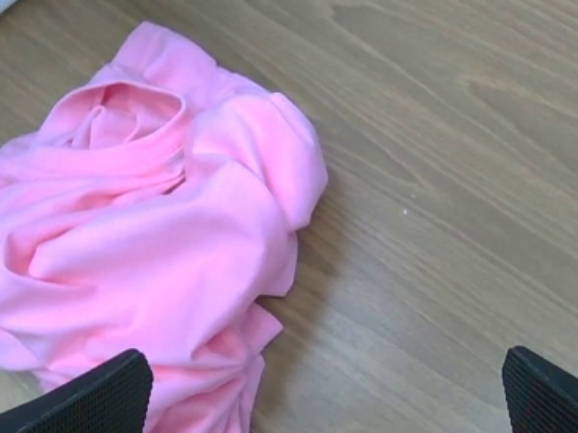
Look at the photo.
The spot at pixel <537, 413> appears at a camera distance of 11.9 cm.
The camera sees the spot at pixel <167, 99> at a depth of 37.4 cm.
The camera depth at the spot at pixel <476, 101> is 37.8 cm.
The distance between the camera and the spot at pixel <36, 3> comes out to 47.5 cm.
